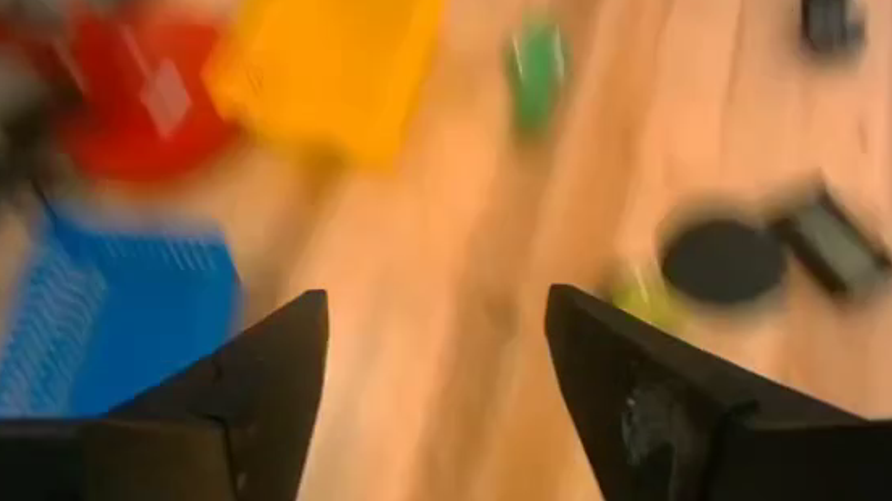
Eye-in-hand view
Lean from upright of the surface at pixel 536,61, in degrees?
87

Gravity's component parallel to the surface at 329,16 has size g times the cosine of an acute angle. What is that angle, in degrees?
88

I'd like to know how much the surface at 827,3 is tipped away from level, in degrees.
12

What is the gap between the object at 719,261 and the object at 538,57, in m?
0.099

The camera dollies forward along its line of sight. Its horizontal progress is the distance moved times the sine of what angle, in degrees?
16

